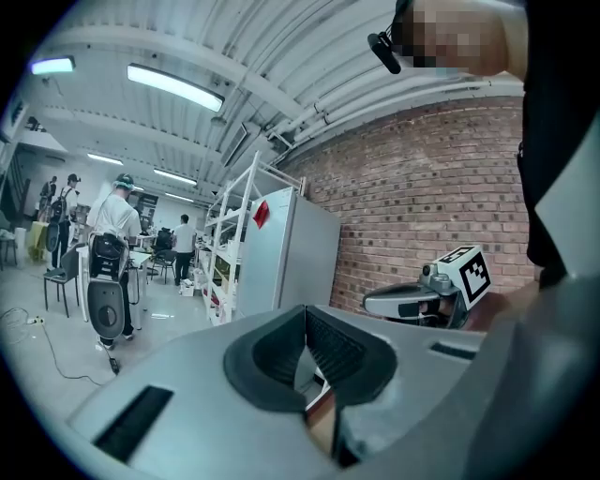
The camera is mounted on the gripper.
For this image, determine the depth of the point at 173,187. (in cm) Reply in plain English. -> From the viewpoint of this photo, the point at 173,187 is 353 centimeters away.
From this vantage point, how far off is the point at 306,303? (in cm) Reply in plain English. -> The point at 306,303 sits 84 centimeters from the camera.
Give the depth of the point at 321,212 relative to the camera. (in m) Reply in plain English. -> The point at 321,212 is at a depth of 0.92 meters.
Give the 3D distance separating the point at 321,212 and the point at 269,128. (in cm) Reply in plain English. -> The direct distance between the point at 321,212 and the point at 269,128 works out to 168 centimeters.
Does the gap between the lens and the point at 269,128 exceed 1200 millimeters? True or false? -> True.
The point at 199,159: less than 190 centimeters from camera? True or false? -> False.
